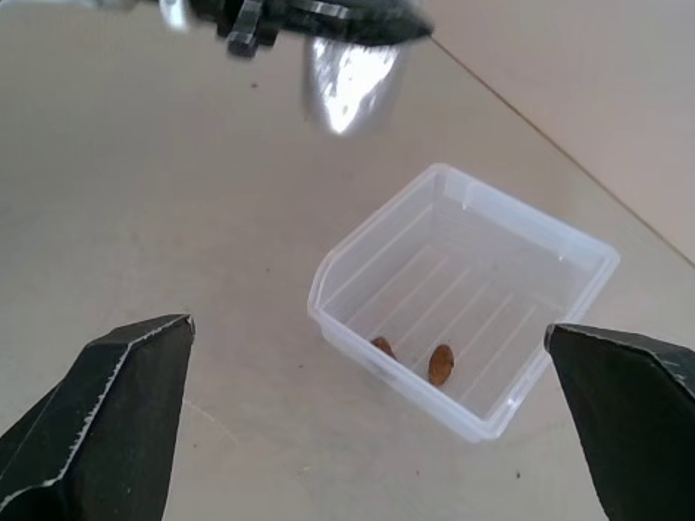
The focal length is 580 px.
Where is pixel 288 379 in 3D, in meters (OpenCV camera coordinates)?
(-0.028, 0.056, 0.271)

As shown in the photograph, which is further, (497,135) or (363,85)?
(497,135)

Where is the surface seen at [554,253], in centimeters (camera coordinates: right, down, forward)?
(10.1, -0.3, 28.8)

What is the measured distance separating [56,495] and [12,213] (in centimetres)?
32.3

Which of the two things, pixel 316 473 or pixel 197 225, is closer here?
pixel 316 473

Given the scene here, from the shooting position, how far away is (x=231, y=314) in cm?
29.3

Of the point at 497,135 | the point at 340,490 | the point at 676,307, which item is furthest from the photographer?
the point at 497,135

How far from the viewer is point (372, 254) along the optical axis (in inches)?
11.38

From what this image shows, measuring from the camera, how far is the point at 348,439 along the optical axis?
0.253 meters

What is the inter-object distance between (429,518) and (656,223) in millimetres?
229

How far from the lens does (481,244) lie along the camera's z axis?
317 millimetres

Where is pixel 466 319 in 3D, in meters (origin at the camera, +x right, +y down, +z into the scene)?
(0.060, 0.030, 0.295)

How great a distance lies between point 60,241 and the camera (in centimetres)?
31.8

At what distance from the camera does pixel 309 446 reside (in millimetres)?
249

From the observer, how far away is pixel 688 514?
70 mm

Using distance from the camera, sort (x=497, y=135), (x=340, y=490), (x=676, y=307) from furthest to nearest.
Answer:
(x=497, y=135)
(x=676, y=307)
(x=340, y=490)

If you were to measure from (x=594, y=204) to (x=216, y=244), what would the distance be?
0.228 metres

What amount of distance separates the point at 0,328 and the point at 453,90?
335 millimetres

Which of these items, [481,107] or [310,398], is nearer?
[310,398]

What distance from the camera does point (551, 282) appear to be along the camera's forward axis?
0.297 metres

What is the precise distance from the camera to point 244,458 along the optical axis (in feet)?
0.800

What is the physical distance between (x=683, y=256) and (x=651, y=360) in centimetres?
30.0

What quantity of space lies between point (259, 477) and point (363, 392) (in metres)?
0.061
